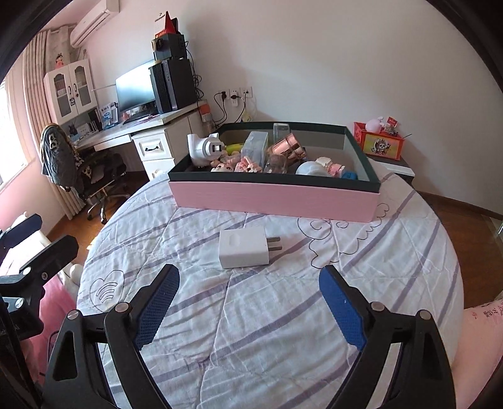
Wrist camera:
How wide is the white plug charger from the gripper's point of view?
A: 43 mm B: 82 mm
Answer: A
Figure out whether the pink box seen at (276, 199) or the white plug charger is nearer the camera.
A: the pink box B: the white plug charger
Answer: B
I want to know how far the red box seen at (382, 143) is from the white plug charger seen at (242, 248).
A: 565 mm B: 1232 mm
Answer: B
